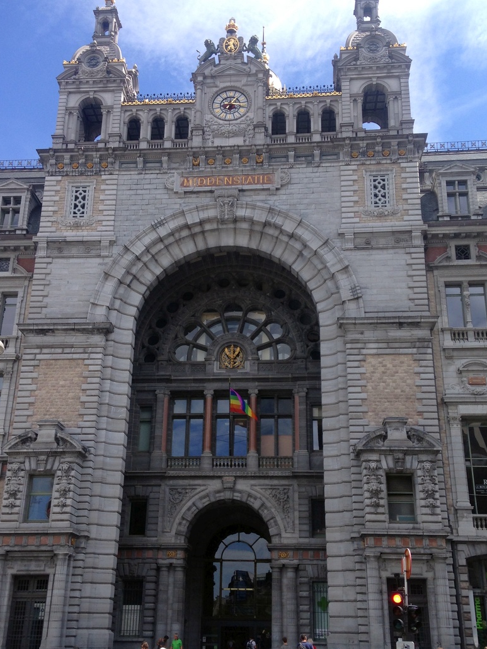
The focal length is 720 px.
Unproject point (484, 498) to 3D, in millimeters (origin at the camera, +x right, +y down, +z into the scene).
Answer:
(10609, 7682, 31434)

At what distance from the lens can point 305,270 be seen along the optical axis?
117 ft

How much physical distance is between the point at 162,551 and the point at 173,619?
10.4 ft

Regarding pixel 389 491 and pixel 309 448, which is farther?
pixel 309 448

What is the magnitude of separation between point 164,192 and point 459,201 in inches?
606

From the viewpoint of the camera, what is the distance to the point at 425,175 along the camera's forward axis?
42392 mm

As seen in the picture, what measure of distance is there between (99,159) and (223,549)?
21.9 m

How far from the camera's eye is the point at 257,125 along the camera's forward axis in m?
38.4

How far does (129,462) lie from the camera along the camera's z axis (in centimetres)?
3623

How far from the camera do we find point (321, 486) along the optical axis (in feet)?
113

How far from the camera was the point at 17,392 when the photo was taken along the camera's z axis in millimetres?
33829

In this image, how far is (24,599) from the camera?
29718mm

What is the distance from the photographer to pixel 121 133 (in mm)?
39441

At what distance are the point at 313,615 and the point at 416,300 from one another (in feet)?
50.5

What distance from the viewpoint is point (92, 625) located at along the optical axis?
29612 millimetres

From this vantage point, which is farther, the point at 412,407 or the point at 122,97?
the point at 122,97

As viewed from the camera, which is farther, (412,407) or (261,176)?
(261,176)

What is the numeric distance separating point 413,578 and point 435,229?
1687cm

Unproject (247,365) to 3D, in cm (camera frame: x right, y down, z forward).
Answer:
(23, 219, 3776)

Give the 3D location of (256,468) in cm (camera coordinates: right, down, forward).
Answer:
(66, 713, 3520)

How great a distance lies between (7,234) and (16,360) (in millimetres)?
7139
